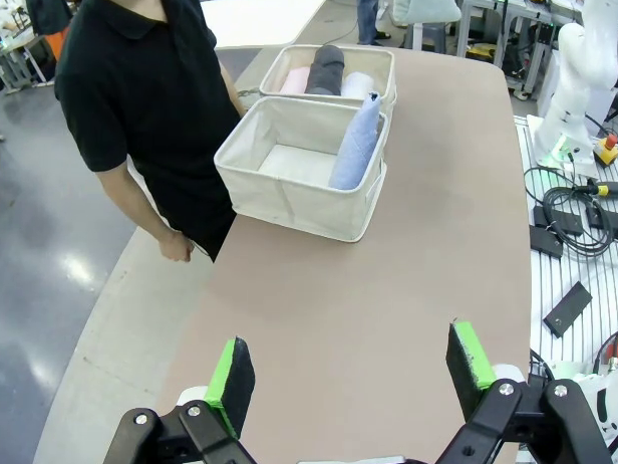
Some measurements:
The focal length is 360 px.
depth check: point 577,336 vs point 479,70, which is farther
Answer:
point 479,70
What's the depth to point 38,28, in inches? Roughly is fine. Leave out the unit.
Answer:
95
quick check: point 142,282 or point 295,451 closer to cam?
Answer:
point 295,451
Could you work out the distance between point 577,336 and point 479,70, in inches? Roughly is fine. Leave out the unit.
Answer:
32
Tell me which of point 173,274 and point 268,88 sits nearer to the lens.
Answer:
point 268,88
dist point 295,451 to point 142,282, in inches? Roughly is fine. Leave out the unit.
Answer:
58
